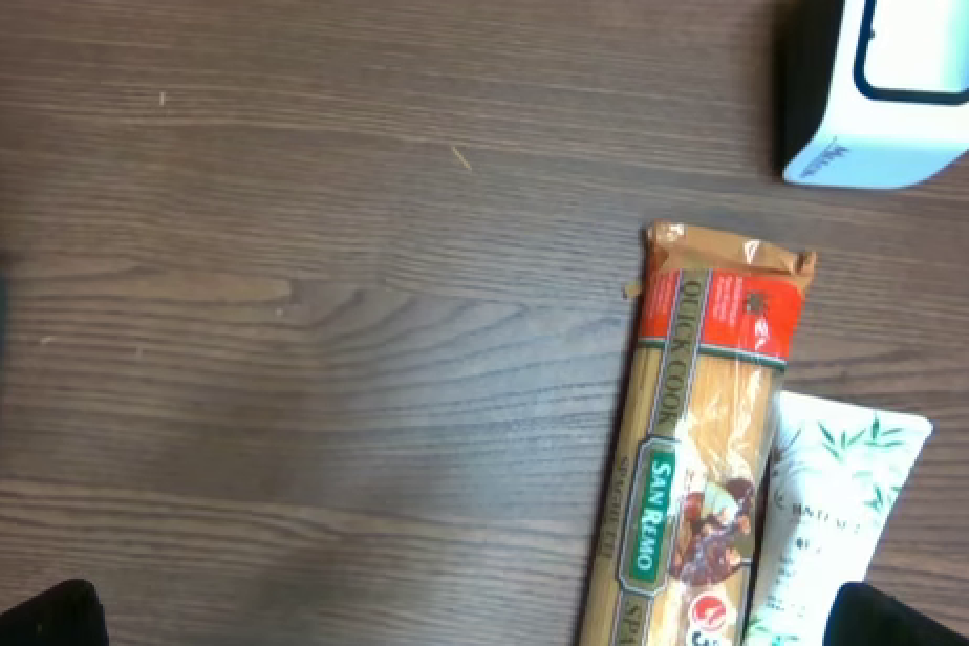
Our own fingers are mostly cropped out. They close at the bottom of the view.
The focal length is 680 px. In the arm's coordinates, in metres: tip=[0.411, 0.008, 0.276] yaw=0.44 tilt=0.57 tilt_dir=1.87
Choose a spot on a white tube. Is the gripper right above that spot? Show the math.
White tube: at (846, 447)
Going straight down, the gripper lands at: (408, 494)
Offset right in the picture ≈ 0.232 m
Offset up in the picture ≈ 0.028 m
Picture right, in the arm's axes = (cos(yaw), sin(yaw)) = (cos(0.44), sin(0.44)) = (0.905, 0.426)
Picture up, in the arm's axes = (-sin(yaw), cos(yaw)) = (-0.426, 0.905)
Move = offset right · picture right + offset up · picture up = 0.232 · (0.905, 0.426) + 0.028 · (-0.426, 0.905) = (0.198, 0.124) m
Goal = tip + move = (0.411, 0.008) + (0.198, 0.124) = (0.609, 0.132) m
Length of the move = √(0.198² + 0.124²) = 0.234 m
Lined up (within 0.02 m)? 0.234 ≥ 0.02, so no
